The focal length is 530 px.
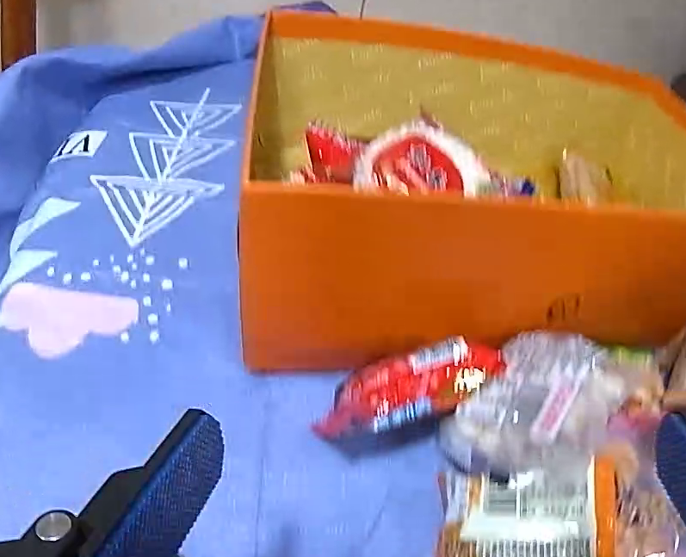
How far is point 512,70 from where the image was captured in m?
0.380

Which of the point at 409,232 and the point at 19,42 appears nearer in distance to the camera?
the point at 409,232

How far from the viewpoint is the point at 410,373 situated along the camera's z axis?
21.5cm

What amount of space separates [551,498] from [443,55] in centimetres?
31.3

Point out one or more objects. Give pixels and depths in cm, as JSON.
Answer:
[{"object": "red label", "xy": [417, 164], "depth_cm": 27.5}, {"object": "orange box", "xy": [498, 269], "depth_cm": 22.7}, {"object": "orange-edged packet", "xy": [520, 526], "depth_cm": 19.0}, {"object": "red packet", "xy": [411, 393], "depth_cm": 20.9}]

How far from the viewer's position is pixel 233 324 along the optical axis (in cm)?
29.0

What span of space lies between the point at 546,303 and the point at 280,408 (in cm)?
14.2

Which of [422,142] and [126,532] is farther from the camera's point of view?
[422,142]

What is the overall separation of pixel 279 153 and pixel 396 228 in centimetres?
22.7

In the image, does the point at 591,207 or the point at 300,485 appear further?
the point at 300,485

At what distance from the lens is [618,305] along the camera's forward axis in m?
0.259

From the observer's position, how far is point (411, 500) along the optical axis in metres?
0.227

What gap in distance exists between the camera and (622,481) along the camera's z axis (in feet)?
0.645

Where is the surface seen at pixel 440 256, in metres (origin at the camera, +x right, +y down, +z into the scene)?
(0.040, -0.009, 0.218)

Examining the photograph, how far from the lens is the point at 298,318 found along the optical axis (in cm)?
23.9

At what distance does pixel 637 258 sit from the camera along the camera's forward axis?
0.762 ft

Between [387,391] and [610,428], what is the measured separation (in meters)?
0.107

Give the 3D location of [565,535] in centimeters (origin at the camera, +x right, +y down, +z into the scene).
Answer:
(8.5, 10.5, 18.2)
